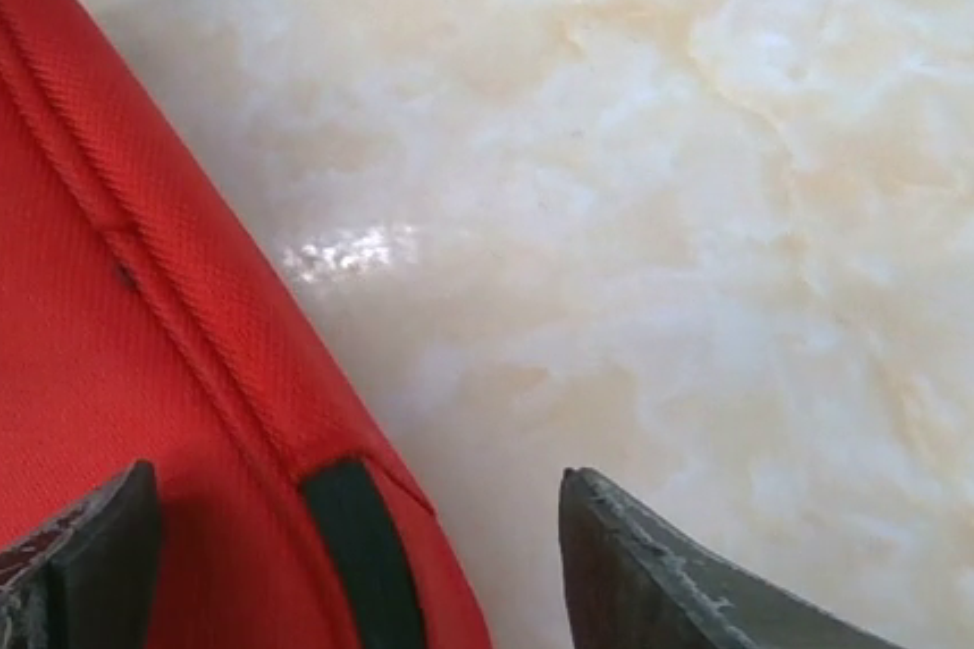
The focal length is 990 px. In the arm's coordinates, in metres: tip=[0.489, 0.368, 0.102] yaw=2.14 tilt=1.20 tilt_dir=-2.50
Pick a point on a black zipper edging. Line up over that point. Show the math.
Black zipper edging: pixel (339, 491)
Spot straight below the gripper: (358, 495)
Error right in the picture ≈ -0.001 m
Error up in the picture ≈ 0.000 m
Picture right, in the arm's axes = (cos(yaw), sin(yaw)) = (cos(2.14), sin(2.14)) = (-0.539, 0.842)
Picture up, in the arm's axes = (-sin(yaw), cos(yaw)) = (-0.842, -0.539)
Move = error right * picture right + error up * picture up = -0.001 * (-0.539, 0.842) + 0.000 * (-0.842, -0.539) = (0.001, -0.001) m
Target = tip + move = (0.489, 0.368) + (0.001, -0.001) = (0.490, 0.367) m
Distance to move = sqrt(0.001^2 + (-0.001)^2) = 0.001 m
Lined up before moving (within 0.02 m)? 0.001 < 0.02, so yes
